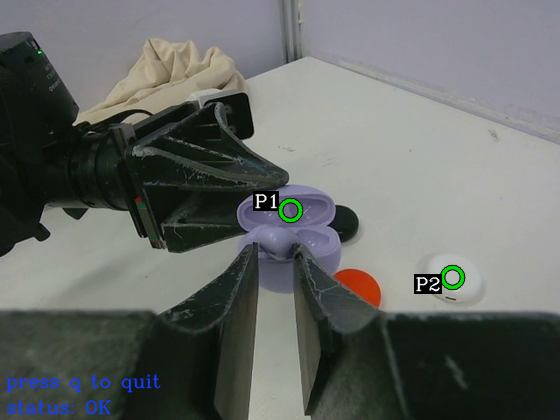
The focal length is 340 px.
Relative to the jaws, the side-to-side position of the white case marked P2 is 6.1 inches to the right.
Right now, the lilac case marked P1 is 1.0 inches from the gripper tips.
